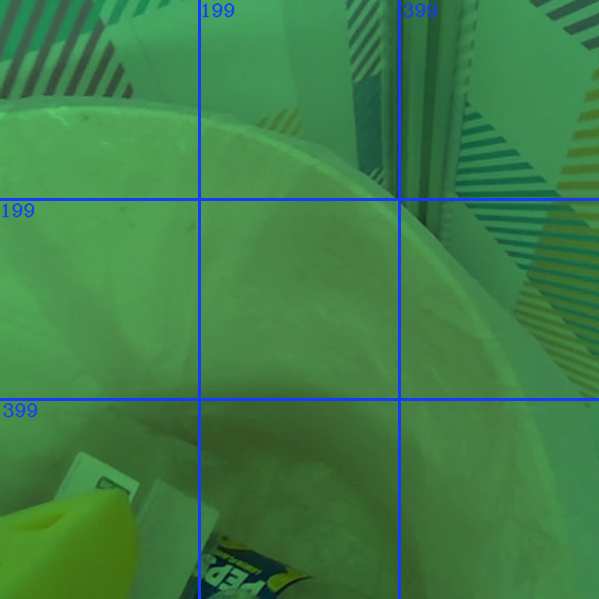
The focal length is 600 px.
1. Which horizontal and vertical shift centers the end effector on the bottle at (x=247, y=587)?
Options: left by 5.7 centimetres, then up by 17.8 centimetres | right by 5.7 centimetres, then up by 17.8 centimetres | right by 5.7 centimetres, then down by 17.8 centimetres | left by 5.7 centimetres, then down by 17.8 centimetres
left by 5.7 centimetres, then down by 17.8 centimetres
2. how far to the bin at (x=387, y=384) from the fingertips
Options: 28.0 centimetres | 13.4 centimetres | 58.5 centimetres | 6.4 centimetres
13.4 centimetres
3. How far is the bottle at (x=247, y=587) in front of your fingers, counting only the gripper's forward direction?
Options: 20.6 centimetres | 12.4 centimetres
12.4 centimetres
